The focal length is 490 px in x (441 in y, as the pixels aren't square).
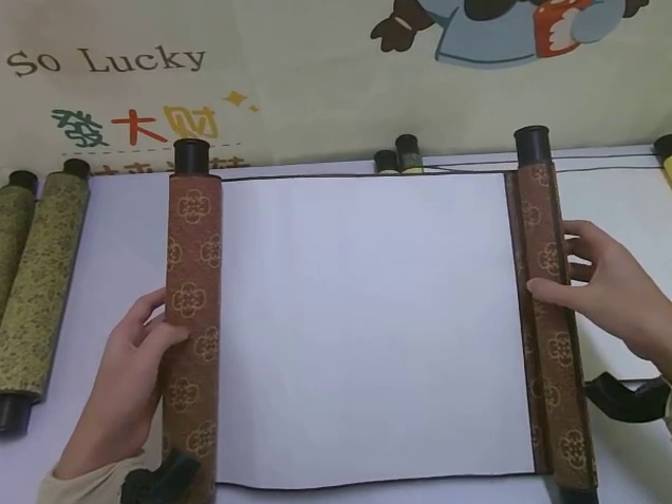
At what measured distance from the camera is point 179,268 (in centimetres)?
42.3

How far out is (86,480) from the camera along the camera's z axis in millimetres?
359

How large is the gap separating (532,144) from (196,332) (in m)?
0.35

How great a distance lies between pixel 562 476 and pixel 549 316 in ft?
0.47

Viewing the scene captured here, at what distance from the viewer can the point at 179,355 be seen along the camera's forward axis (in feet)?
1.37

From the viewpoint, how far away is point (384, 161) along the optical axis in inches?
25.39

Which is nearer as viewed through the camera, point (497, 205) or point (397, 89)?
point (497, 205)

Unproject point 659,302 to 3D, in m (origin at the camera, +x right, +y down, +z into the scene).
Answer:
(0.239, 0.041, 0.356)

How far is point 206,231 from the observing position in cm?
42.5

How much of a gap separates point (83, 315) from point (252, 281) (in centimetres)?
26.0

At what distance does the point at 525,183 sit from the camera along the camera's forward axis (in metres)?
0.43

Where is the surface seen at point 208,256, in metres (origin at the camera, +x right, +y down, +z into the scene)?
(-0.109, 0.003, 0.427)

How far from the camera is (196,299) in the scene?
0.42 metres

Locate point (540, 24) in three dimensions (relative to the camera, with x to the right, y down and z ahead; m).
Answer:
(0.223, -0.275, 0.499)

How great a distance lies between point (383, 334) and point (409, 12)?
0.37m

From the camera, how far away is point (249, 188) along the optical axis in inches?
17.81

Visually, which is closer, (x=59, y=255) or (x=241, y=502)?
(x=241, y=502)

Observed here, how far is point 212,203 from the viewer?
428mm

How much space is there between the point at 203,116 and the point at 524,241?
0.41 metres

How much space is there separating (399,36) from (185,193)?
30.4 cm
